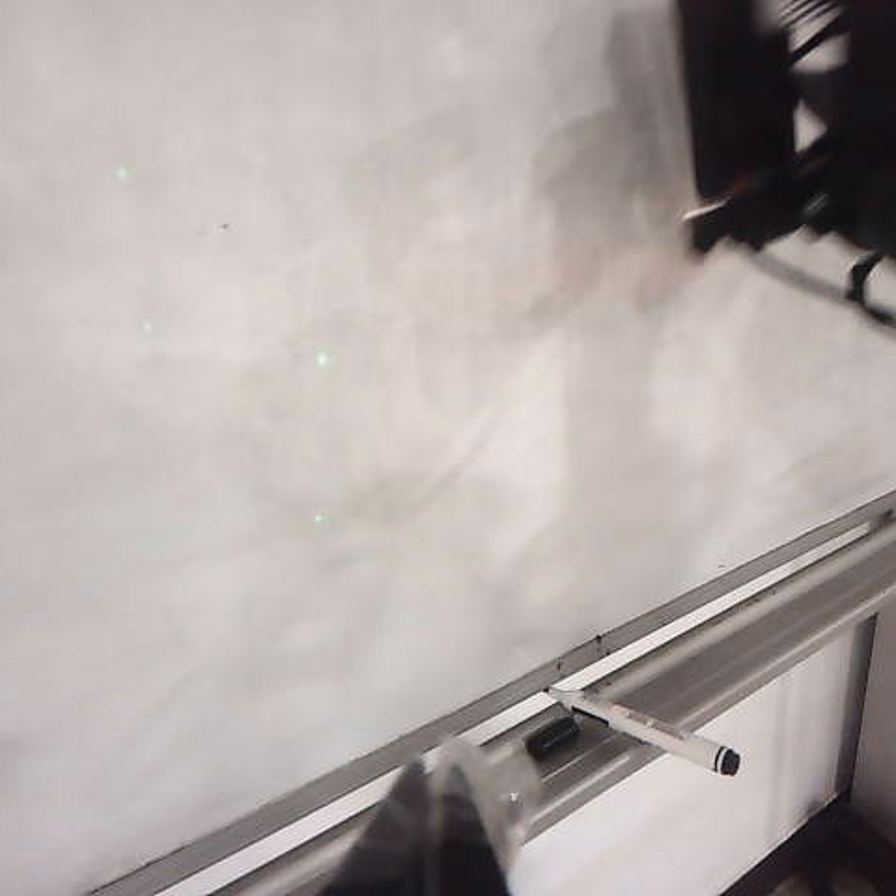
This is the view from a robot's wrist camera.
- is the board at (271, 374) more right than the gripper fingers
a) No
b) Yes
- a
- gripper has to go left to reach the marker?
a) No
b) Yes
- a
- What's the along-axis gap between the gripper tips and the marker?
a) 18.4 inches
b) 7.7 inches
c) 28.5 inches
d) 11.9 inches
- d
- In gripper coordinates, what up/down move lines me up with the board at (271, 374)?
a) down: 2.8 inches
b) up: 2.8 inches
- a
